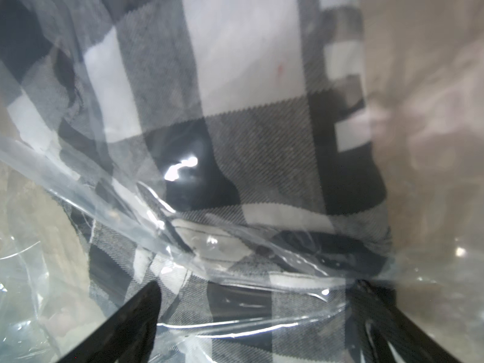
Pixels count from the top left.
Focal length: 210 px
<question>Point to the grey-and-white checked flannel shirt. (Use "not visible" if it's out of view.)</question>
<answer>x=252, y=95</answer>
